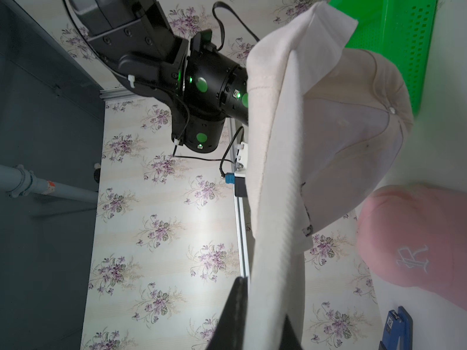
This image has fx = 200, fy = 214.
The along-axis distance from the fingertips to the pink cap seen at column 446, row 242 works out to 141 millimeters.
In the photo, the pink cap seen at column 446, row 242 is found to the right of the gripper.
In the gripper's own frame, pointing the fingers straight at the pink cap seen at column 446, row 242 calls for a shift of 266 millimeters right and 115 millimeters down.
